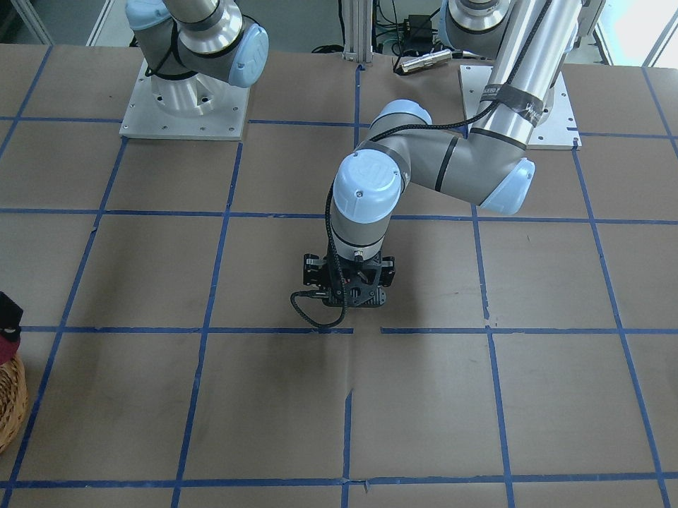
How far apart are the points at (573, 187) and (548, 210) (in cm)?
9.0
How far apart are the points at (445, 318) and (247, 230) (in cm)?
41.3
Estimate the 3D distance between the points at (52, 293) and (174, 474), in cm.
39.8
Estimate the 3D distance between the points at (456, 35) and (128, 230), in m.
0.736
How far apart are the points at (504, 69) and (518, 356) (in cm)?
47.4
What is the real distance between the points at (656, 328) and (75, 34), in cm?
281.8
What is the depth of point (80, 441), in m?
0.743
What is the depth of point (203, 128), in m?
1.053
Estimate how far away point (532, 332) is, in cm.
86.7
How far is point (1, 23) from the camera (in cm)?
238.5
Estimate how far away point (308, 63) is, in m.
1.175
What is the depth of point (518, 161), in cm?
61.1
